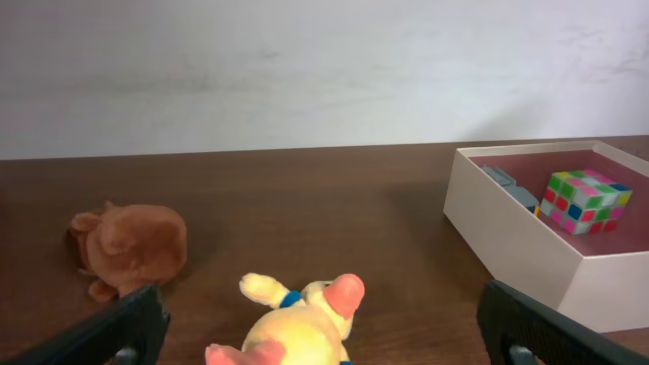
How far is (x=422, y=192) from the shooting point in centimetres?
47.9

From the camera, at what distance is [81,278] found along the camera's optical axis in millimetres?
332

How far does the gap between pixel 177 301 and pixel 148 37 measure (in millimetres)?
404

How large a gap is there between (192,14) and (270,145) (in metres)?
0.24

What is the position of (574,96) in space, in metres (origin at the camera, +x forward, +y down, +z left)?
(0.616, -0.163, -0.470)

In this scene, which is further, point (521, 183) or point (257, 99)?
point (257, 99)

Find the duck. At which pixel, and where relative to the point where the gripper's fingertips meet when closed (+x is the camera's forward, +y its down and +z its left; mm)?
(303,324), offset (116, 58, 13)

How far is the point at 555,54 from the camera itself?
0.57m

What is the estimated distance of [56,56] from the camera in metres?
0.50

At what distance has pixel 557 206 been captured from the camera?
1.314ft

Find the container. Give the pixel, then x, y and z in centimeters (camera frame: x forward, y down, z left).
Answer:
[528, 244], at (27.8, 5.3, -17.3)

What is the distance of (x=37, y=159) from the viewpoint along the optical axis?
0.57m

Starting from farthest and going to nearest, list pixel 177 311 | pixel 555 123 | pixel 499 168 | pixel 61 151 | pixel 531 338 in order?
pixel 555 123, pixel 61 151, pixel 499 168, pixel 177 311, pixel 531 338

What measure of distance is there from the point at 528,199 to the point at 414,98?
30.3 centimetres

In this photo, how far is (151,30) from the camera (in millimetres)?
492

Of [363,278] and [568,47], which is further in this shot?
[568,47]

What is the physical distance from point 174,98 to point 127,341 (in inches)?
21.17

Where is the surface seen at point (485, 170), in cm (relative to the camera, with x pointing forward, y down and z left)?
(38.4, -1.4, -18.6)

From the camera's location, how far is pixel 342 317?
250mm
